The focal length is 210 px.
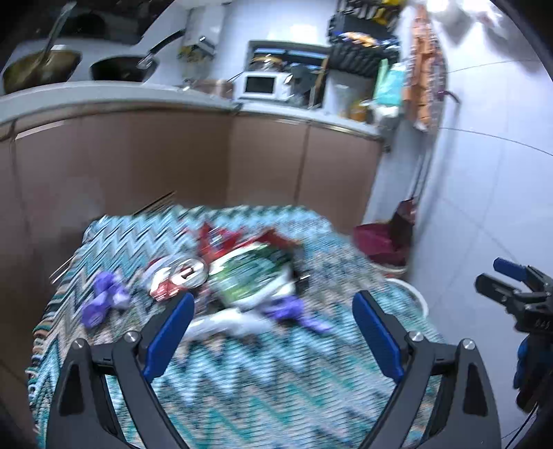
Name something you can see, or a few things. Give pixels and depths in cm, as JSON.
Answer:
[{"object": "red wrapper", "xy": [165, 290], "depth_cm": 25.0}, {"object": "zigzag cloth", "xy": [241, 380], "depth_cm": 18.9}]

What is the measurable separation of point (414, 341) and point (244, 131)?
1.30 meters

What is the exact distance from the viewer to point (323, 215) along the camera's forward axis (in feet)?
4.40

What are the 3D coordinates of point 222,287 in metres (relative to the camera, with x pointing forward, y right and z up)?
(0.243, -0.061, -0.066)

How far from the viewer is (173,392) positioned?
15.6 cm

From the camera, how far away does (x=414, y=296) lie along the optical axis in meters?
0.65

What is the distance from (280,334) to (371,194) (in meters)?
1.19

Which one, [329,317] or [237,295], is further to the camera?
[329,317]

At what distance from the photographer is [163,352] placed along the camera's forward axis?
0.237 ft

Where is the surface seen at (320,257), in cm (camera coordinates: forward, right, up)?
(41.9, 9.4, -4.9)

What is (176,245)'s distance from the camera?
38.3 centimetres

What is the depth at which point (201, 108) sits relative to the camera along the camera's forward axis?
0.76 metres

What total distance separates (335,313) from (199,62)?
6.570 ft

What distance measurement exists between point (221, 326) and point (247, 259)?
0.328 feet

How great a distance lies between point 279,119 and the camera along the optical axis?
1101 millimetres

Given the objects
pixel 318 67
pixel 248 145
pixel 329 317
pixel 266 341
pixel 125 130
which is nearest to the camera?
pixel 266 341

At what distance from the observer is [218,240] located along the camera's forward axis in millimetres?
327

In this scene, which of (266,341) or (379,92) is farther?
(379,92)
